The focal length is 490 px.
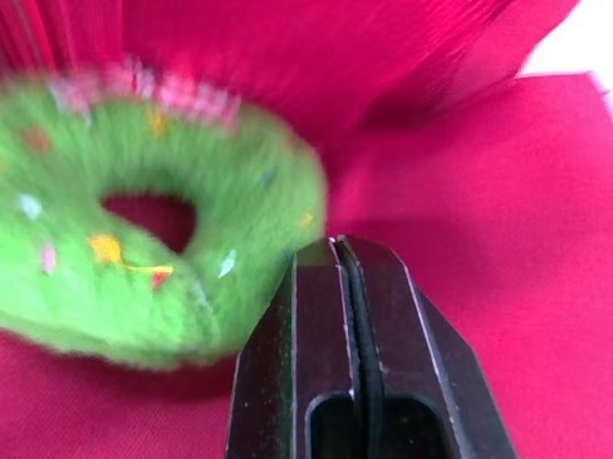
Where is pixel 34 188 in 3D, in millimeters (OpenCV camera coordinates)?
(-45, -7, 79)

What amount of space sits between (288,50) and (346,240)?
3.9 cm

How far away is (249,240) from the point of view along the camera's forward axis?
3.44 inches

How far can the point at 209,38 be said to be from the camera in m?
0.09

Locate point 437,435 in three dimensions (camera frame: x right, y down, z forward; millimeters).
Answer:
(15, 23, 55)

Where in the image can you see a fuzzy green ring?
(107, 240)

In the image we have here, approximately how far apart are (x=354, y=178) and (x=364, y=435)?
0.07 metres

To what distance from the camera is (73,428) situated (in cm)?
8.3

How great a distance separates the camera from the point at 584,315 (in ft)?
0.31

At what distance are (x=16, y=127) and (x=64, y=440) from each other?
0.06 m

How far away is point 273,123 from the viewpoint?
10.2 cm

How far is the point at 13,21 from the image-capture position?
0.277 feet

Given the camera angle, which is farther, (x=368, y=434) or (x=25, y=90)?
(x=25, y=90)

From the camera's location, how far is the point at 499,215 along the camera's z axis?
0.359 ft

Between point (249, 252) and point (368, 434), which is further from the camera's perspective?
point (249, 252)

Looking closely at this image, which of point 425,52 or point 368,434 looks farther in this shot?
point 425,52

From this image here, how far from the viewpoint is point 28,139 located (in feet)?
0.27
